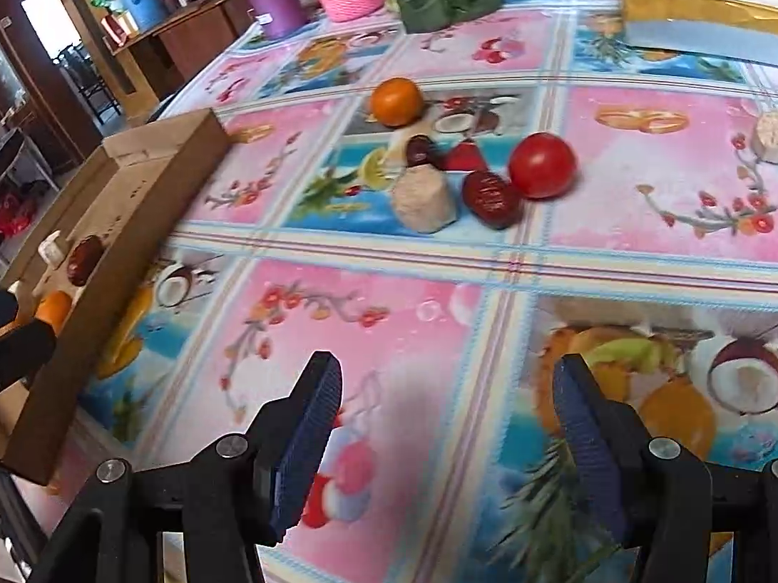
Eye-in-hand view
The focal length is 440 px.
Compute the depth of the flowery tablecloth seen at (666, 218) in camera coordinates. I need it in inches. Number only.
7.0

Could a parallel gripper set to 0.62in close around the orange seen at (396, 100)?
no

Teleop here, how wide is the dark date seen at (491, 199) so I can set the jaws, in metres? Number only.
0.021

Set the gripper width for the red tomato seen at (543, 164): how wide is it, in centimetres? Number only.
3.2

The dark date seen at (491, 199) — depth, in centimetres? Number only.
18.9

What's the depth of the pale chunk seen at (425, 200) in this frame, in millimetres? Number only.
191

